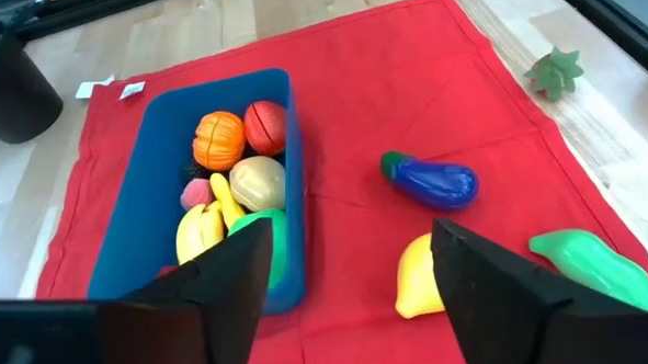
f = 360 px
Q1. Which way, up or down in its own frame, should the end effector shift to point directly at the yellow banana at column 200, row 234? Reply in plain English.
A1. In the gripper frame, the vertical direction toward the yellow banana at column 200, row 234 is down.

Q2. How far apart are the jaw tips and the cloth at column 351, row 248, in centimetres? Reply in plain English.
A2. The cloth at column 351, row 248 sits 14.9 centimetres from the gripper's fingertips.

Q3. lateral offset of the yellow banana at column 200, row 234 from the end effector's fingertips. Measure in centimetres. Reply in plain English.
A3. The lateral shift required before the jaws line up with the yellow banana at column 200, row 234 is 9.7 centimetres to the left.

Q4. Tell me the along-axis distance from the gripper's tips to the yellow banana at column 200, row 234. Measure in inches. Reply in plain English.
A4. Measured along the approach axis, the fingertips are short of the yellow banana at column 200, row 234 by 5.0 inches.

